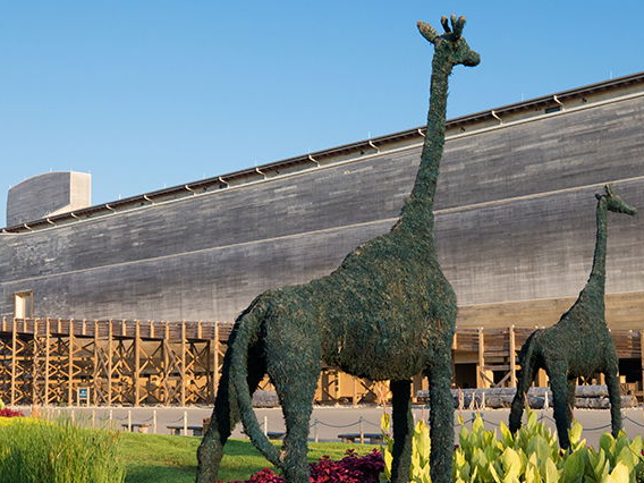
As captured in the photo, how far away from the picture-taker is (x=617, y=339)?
29.6 meters

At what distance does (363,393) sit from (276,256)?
942 cm

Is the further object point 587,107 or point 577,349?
point 587,107

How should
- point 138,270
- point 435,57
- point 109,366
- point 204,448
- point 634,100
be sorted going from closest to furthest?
point 204,448
point 435,57
point 634,100
point 109,366
point 138,270

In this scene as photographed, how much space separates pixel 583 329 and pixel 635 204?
89.3ft

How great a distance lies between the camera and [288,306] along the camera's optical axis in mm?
4917

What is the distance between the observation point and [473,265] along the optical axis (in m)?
38.0

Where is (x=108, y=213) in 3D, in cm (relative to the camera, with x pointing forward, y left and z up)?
(5518, 1449, 182)

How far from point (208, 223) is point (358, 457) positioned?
40.6 meters

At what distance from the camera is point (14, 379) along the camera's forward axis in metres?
42.7

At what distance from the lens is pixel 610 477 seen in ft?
17.2

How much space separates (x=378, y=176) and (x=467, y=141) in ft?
17.6

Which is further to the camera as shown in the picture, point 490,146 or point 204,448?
point 490,146

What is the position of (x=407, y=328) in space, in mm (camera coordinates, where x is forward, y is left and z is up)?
(5481, -615, -624)

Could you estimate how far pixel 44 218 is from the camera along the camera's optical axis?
200 feet

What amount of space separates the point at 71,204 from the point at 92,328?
26777 millimetres

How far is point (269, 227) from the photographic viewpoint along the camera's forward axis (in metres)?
45.8

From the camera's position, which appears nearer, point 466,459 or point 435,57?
point 435,57

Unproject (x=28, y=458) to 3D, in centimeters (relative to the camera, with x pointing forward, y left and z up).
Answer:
(845, 307, -231)

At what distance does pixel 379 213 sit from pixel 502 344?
11646mm

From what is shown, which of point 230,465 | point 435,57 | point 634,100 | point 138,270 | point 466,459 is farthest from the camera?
point 138,270

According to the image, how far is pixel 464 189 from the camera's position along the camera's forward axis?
39.1 meters

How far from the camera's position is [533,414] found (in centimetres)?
840
